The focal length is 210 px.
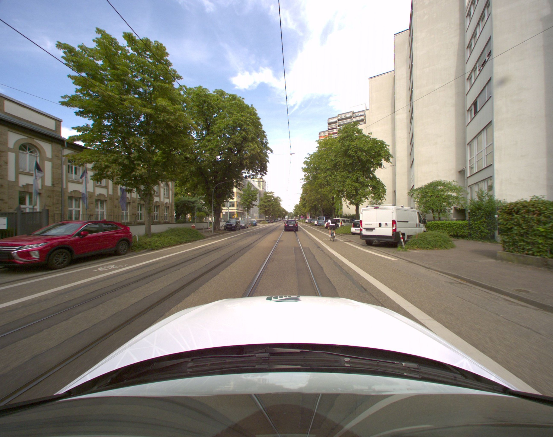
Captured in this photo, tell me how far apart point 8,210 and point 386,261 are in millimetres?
22875

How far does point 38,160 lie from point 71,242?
14457 mm

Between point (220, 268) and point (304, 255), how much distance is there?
357 centimetres

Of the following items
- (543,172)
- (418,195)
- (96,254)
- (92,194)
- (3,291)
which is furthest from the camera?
(92,194)

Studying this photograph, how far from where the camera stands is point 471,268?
611cm

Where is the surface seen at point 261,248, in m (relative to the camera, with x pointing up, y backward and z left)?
(-1.59, -10.87, 0.99)

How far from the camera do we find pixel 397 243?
1116 centimetres

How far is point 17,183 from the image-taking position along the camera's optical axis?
562 inches

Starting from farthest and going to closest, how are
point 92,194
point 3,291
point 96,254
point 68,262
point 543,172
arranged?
point 92,194, point 543,172, point 96,254, point 68,262, point 3,291

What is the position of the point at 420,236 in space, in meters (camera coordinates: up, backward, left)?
(-0.99, -10.76, -7.26)

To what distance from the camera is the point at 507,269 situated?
5.88 meters

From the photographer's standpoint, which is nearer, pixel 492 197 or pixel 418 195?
pixel 492 197

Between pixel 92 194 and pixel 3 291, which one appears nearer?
pixel 3 291

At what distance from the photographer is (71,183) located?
17.9 metres

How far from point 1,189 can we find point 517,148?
109 feet

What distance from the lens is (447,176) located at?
20362mm

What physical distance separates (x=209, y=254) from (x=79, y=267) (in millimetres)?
4522

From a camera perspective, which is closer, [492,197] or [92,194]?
[492,197]

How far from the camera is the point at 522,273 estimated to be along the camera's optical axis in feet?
17.6

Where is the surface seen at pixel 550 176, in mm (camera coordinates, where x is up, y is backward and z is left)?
(2373, -12348, -16111)

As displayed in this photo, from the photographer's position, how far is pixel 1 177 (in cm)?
1341

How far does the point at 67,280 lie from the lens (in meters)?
5.54

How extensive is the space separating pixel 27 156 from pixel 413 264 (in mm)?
25012
